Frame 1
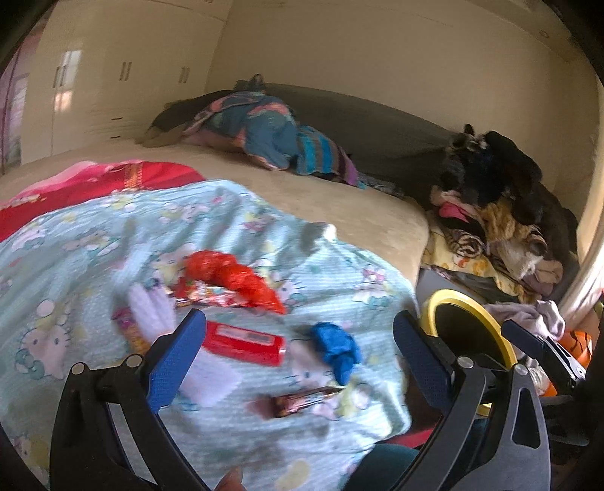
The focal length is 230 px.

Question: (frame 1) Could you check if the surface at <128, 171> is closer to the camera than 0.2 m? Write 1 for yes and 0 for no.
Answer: 0

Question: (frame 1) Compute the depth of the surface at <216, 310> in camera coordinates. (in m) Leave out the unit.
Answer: 0.263

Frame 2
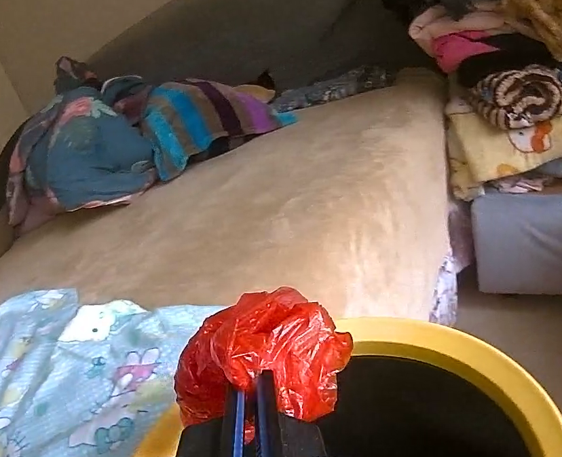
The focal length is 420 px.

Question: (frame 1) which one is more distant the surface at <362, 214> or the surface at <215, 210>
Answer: surface at <362, 214>

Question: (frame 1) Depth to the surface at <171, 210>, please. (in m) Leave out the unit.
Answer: 0.452

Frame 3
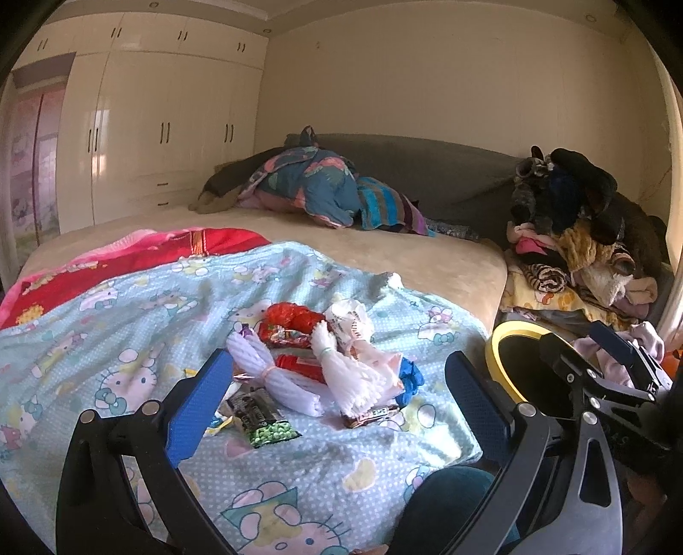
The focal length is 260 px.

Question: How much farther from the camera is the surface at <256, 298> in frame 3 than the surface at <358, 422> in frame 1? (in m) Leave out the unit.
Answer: 0.297

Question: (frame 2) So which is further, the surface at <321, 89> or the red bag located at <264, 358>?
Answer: surface at <321, 89>

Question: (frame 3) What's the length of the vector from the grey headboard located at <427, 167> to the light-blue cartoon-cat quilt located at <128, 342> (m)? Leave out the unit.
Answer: 1.830

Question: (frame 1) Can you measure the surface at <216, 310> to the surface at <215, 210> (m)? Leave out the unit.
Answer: 0.302

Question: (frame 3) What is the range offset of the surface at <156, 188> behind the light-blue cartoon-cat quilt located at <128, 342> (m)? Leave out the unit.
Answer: 1.766

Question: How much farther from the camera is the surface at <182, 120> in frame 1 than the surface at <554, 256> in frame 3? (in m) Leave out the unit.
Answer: 0.317

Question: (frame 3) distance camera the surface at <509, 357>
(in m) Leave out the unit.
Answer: 0.413

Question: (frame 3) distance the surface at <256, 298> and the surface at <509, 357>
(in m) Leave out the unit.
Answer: 0.505

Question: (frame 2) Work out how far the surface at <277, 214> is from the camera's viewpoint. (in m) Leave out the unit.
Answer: 0.620

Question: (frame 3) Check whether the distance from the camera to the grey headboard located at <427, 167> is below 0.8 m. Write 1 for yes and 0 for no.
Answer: 0

